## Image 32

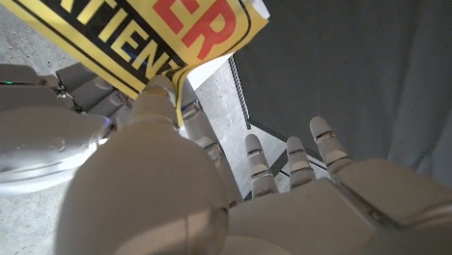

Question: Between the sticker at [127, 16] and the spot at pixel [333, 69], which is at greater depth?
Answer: The spot at pixel [333, 69]

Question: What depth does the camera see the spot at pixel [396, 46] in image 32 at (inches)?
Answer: 17.0 in

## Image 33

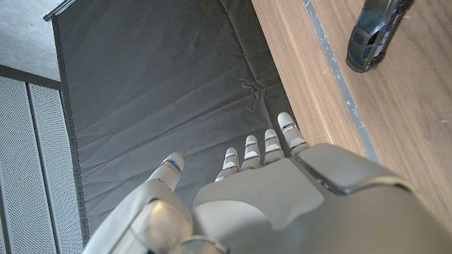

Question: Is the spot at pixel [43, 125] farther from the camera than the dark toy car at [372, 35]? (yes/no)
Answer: Yes

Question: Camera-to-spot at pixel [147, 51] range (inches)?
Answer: 24.2 in

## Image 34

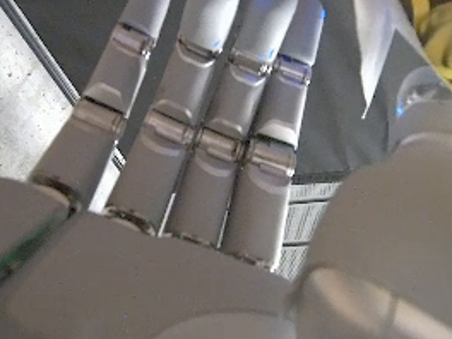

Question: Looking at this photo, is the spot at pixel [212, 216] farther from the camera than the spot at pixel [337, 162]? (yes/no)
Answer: No

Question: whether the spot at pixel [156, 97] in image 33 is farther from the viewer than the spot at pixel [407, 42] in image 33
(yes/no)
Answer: Yes

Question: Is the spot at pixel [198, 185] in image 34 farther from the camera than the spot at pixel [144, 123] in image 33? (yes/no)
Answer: No

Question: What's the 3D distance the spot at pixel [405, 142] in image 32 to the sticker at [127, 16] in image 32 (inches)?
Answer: 25.2 in

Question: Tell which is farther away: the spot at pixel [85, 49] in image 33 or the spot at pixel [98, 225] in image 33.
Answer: The spot at pixel [85, 49] in image 33

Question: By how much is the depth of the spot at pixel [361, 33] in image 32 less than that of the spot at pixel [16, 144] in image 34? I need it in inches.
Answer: 10.6 in

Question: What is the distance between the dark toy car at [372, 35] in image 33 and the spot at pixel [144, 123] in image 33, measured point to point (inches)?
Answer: 24.1 in

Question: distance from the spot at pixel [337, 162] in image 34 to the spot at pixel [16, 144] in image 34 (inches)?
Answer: 25.8 in

